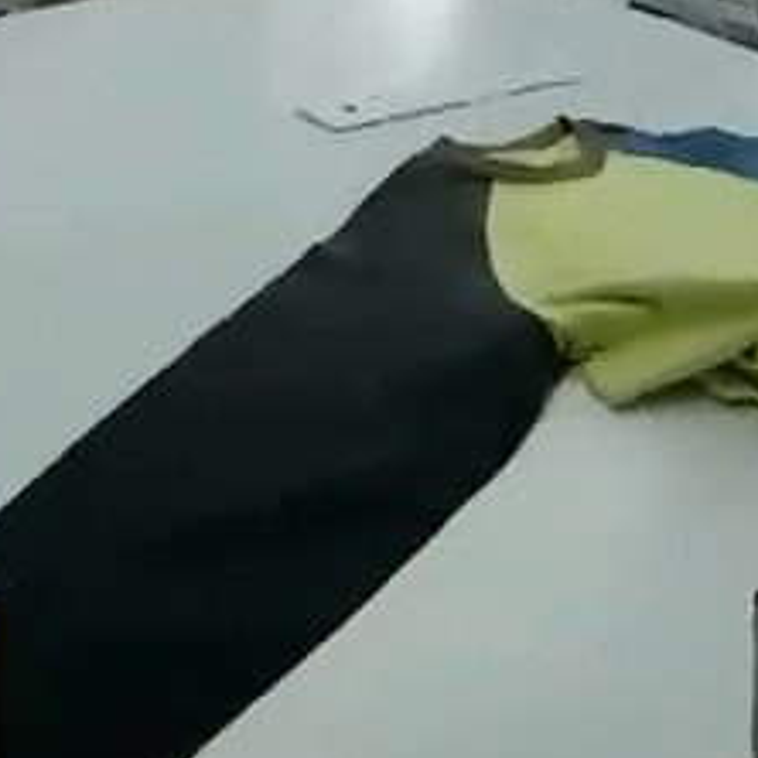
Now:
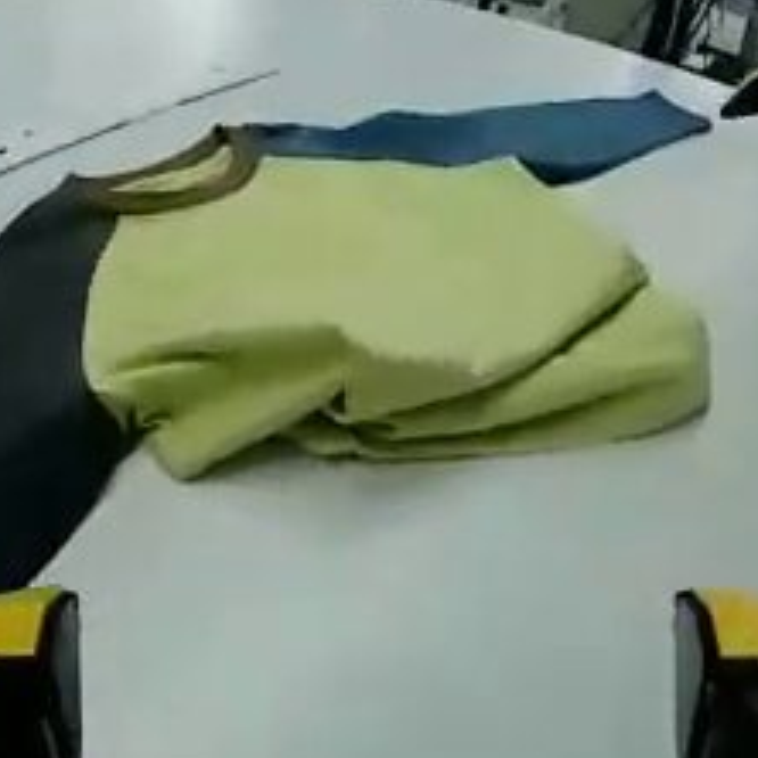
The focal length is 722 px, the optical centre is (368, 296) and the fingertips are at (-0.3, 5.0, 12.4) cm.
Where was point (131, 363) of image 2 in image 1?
[564, 299]
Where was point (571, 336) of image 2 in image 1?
out of view
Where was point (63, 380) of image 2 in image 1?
[497, 308]
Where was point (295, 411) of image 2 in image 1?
[713, 357]
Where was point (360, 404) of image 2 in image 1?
out of view
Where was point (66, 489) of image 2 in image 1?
[526, 402]
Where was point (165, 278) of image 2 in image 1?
[559, 237]
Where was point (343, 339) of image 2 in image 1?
out of view
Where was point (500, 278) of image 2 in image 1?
out of view
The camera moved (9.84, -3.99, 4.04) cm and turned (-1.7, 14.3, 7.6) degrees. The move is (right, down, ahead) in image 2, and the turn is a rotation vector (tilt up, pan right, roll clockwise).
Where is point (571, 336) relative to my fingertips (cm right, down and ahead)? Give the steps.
In image 1: out of view, so can't triangulate
Estimated depth ≈ 30.2 cm
Right of the camera ≈ 8.8 cm
Down from the camera ≈ 1.7 cm
Offset = (right, down, depth) - fingertips = (8.8, 1.7, 30.2) - (-0.3, 5.0, 12.4) = (9.1, -3.3, 17.8) cm
Is that point where the fingertips would close? no
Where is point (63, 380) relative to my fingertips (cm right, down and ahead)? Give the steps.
In image 1: (497, 308)
Lens distortion: too large to triangulate
Estimated depth ≈ 27.5 cm
Right of the camera ≈ -12.5 cm
Down from the camera ≈ 3.4 cm
Offset = (right, down, depth) - fingertips = (-12.5, 3.4, 27.5) - (-0.3, 5.0, 12.4) = (-12.2, -1.6, 15.1) cm
Is that point where the fingertips would close? no
